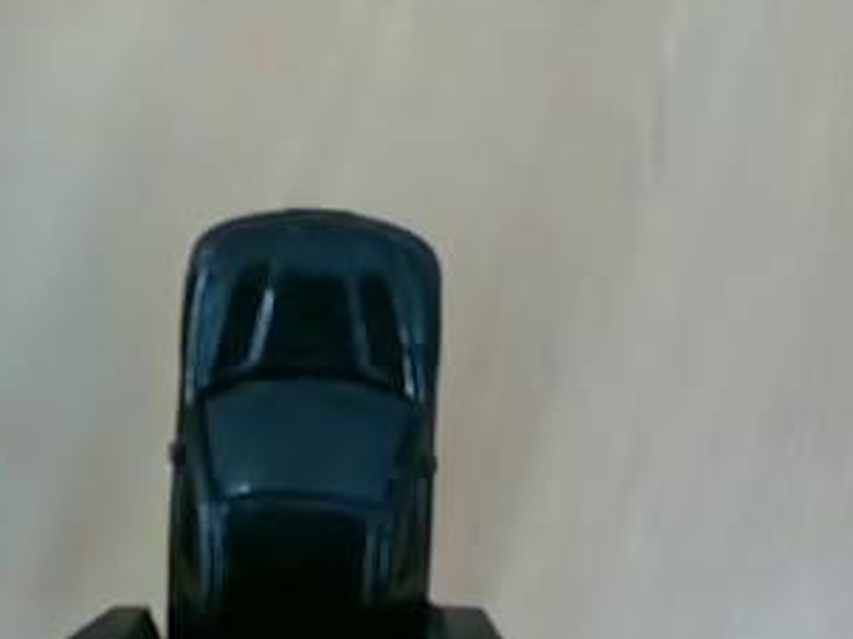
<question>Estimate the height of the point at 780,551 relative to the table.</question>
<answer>It's 0.0 cm up.</answer>
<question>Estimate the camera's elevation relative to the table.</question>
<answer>The camera is at 24.4 cm.</answer>
